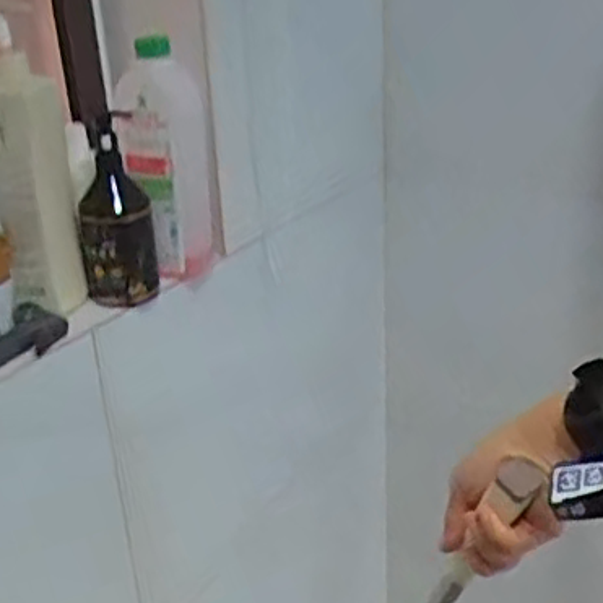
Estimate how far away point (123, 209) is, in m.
0.918
